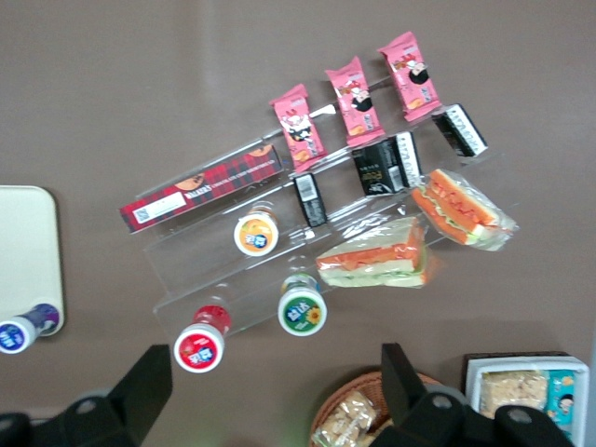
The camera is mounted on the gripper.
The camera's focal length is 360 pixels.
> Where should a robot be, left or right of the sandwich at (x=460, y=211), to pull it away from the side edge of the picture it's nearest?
Left.
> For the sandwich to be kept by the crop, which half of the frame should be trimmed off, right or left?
Left.
